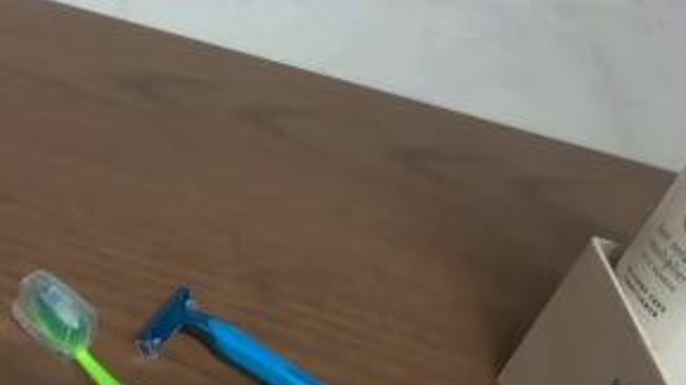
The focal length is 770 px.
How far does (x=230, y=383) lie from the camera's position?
1.074ft

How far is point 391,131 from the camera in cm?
59.0

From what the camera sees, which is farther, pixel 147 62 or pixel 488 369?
pixel 147 62

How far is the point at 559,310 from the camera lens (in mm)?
360

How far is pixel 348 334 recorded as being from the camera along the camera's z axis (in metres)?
0.383

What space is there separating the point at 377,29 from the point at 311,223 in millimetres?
226

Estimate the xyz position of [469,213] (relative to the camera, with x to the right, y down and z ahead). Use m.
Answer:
(0.080, 0.014, 0.527)

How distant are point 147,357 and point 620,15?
47.4 cm

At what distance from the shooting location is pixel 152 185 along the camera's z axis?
0.425m

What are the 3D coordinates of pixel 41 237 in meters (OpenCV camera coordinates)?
(-0.146, 0.022, 0.356)

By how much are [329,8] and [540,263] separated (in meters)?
0.249

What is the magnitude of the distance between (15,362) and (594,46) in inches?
20.16

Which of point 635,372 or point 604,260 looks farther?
point 604,260

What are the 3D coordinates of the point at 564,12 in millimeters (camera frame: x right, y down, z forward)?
(167, -140, 623)

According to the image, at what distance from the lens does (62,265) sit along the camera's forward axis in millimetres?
345

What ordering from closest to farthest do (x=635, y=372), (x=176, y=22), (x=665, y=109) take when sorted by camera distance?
(x=635, y=372) < (x=176, y=22) < (x=665, y=109)

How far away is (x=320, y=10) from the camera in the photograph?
0.603m

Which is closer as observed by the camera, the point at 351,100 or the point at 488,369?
the point at 488,369

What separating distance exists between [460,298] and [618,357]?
5.58 inches

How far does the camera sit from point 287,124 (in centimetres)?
54.2

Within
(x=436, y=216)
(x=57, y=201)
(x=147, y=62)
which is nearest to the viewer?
(x=57, y=201)

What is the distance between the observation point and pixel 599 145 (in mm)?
697

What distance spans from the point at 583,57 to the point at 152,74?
34.4 cm
